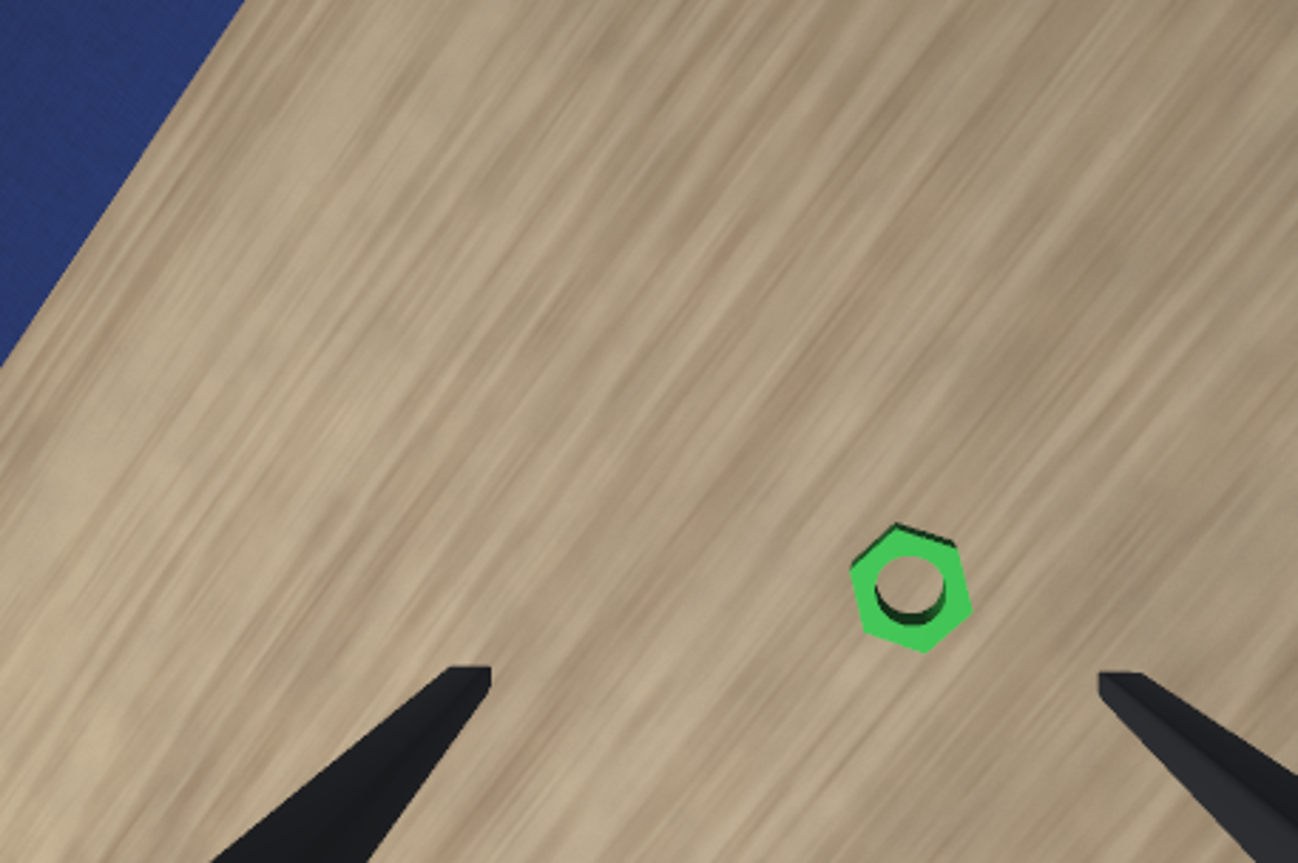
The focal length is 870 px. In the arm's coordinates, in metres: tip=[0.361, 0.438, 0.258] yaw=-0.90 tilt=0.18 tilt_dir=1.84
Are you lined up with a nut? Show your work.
Nut: at (910, 623)
Spot straight below the gripper: (850, 526)
Gap right in the picture ≈ 0.022 m
Gap up in the picture ≈ -0.032 m
Picture right, in the arm's axes = (cos(yaw), sin(yaw)) = (cos(-0.90), sin(-0.90)) = (0.622, -0.783)
Picture up, in the arm's axes = (-sin(yaw), cos(yaw)) = (0.783, 0.622)
Move = gap right × picture right + gap up × picture up = 0.022 × (0.622, -0.783) + (-0.032) × (0.783, 0.622) = (-0.011, -0.037) m
Goal = tip + move = (0.361, 0.438) + (-0.011, -0.037) = (0.350, 0.401) m
Length of the move = √((-0.011)² + (-0.037)²) = 0.039 m
Lined up (within 0.02 m)? 0.039 ≥ 0.02, so no
